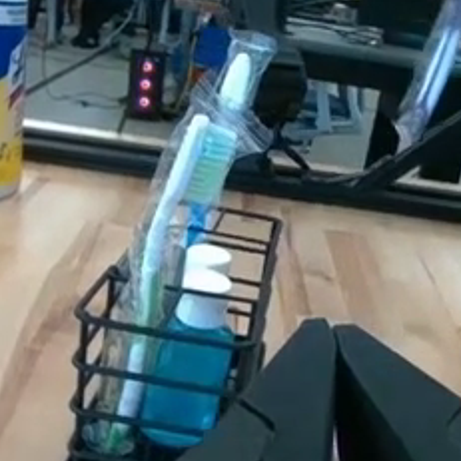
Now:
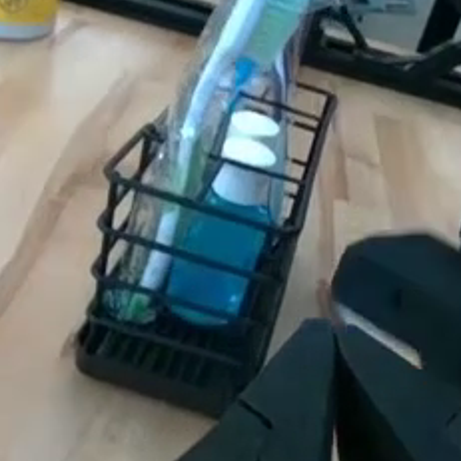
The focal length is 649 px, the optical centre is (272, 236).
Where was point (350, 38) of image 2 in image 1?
[295, 165]
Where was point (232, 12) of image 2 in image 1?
[174, 164]
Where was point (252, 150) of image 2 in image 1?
[209, 278]
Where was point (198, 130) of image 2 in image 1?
[155, 266]
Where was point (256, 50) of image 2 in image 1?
[196, 194]
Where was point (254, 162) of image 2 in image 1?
[212, 289]
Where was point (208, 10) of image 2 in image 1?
[158, 158]
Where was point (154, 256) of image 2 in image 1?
[128, 385]
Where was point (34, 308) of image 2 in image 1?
[17, 452]
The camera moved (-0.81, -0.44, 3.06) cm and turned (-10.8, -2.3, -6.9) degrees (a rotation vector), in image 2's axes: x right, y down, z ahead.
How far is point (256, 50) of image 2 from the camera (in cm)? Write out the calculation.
Match in image 1: (196, 194)
Lens distortion: small
Corrected for the turn = (196, 194) rotated by (10.8, 2.3, 6.9) degrees = (234, 61)
Disparity in x = 234 - 256 = -22 px
Pixels from centre = 234 - 272 = -38 px
Depth = (focal length * move right - pixels from centre * move ahead) / disparity = (649 * (-0.81) - (-38) * 3.06) / (-22) = (-525.69 - (-116.28)) / (-22) = -409.41 / (-22) = 18.6 cm
